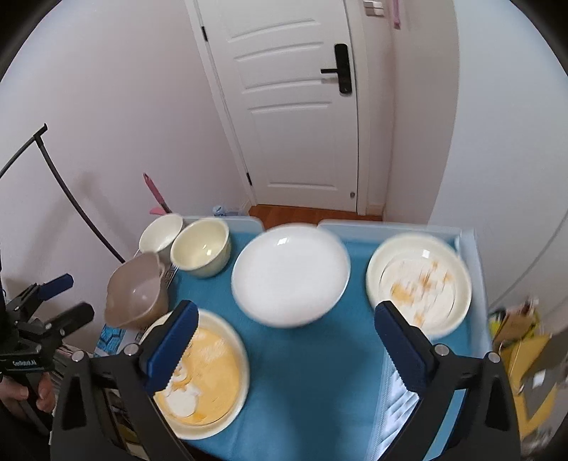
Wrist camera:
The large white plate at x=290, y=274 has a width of 18.1 cm.
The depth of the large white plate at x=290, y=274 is 35.0 cm.
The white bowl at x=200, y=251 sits 41.1 cm from the camera.
